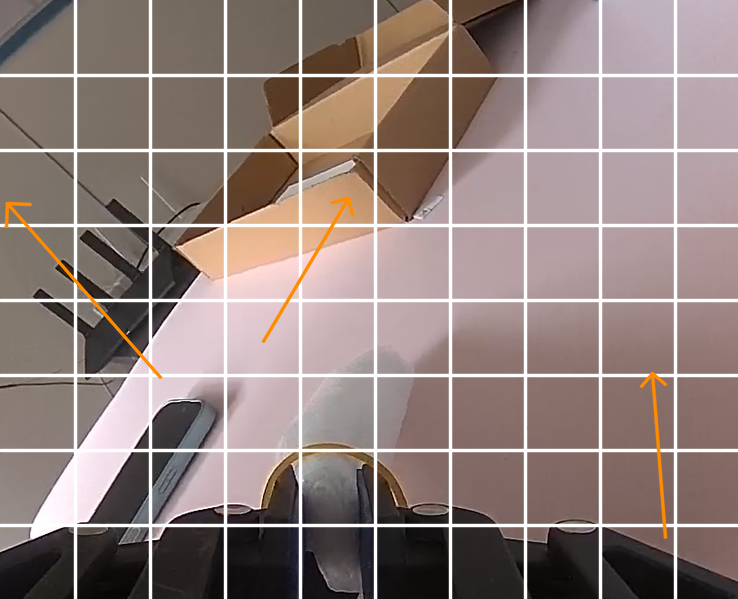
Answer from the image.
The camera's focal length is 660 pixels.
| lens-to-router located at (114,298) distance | 1.43 metres |
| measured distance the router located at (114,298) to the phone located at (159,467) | 1.15 metres |
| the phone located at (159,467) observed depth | 0.38 metres |
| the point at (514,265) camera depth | 0.29 metres |
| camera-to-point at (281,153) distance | 0.66 metres |
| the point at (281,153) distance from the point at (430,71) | 0.27 metres |
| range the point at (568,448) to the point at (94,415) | 1.48 metres |
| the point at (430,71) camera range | 0.43 metres |
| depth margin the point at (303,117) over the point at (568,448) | 0.41 metres |
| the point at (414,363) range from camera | 0.29 metres |
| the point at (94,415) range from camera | 1.47 metres |
